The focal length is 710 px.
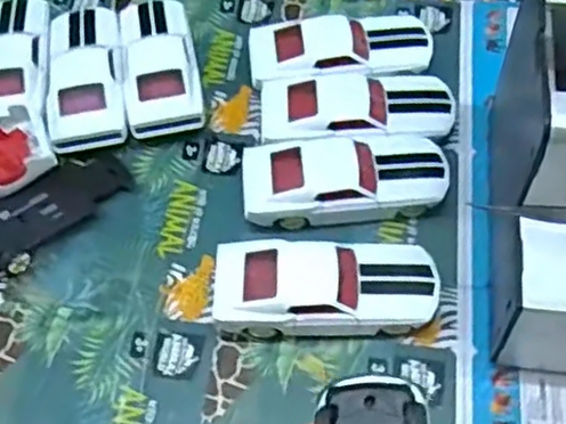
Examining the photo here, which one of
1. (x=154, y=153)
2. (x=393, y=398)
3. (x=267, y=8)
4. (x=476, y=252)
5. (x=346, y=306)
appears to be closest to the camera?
(x=393, y=398)

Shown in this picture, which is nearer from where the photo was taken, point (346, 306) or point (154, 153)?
point (346, 306)

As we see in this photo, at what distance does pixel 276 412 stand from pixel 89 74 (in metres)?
0.268

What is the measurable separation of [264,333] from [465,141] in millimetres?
194

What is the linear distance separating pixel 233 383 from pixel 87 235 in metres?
0.142

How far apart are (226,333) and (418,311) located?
11.4cm

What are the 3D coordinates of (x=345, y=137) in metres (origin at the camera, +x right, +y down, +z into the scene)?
(0.040, -0.048, 0.461)

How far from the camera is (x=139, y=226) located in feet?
1.536

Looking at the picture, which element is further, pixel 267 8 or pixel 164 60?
pixel 267 8

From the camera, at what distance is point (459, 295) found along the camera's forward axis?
430mm

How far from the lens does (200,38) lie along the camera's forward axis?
561mm

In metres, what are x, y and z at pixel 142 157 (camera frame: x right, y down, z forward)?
(-0.098, -0.038, 0.498)

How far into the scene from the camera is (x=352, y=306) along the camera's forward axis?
40.5 centimetres

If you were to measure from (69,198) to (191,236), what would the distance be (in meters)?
0.086

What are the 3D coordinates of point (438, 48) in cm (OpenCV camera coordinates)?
(11.8, -12.5, 54.1)

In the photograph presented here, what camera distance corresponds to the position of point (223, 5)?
57.2 centimetres

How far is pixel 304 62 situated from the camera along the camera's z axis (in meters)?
0.494

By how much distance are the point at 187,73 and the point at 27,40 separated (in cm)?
13.1

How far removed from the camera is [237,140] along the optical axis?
1.650 feet

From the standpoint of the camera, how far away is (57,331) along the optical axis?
1.429 feet

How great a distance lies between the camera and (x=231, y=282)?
41.2cm

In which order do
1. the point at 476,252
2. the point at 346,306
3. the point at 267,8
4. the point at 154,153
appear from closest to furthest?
the point at 346,306, the point at 476,252, the point at 154,153, the point at 267,8

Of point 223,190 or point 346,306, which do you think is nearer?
point 346,306
